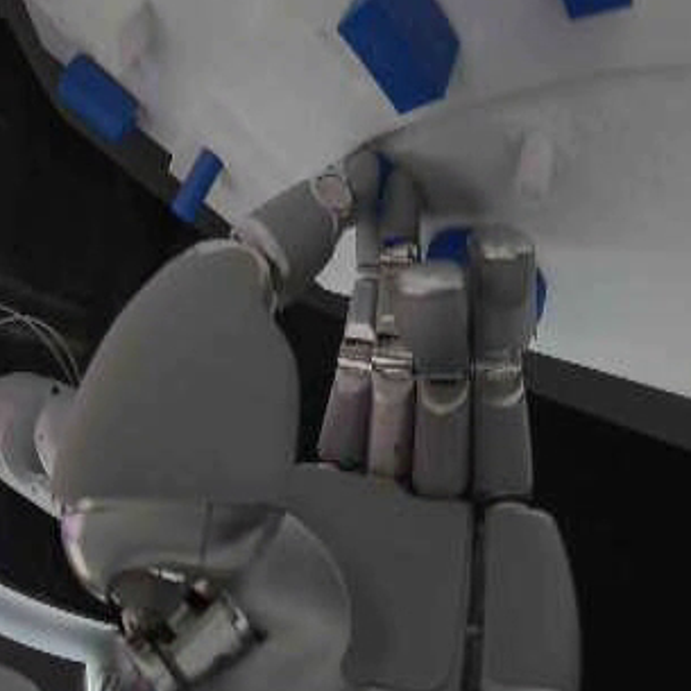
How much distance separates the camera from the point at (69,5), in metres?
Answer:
The point at (69,5) sits about 0.080 metres away.
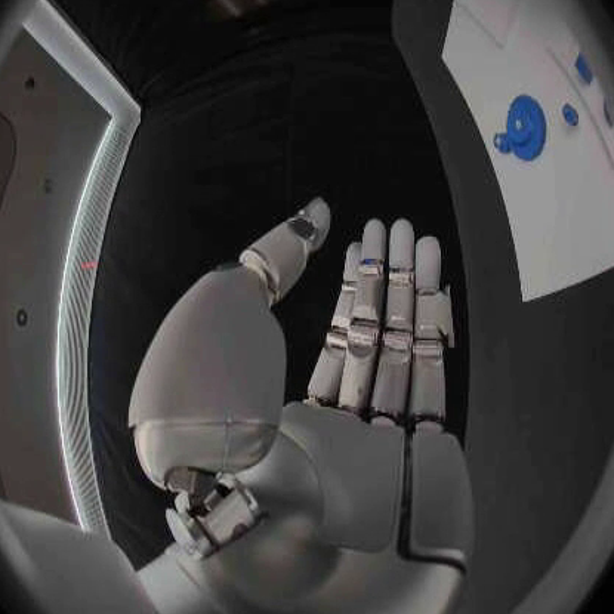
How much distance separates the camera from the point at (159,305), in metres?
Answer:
The point at (159,305) sits about 0.577 metres away.
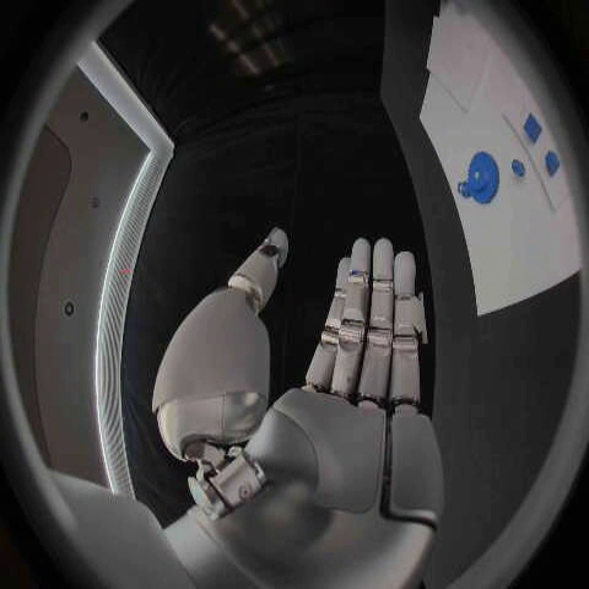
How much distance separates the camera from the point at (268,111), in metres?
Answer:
The point at (268,111) sits about 0.754 metres away.
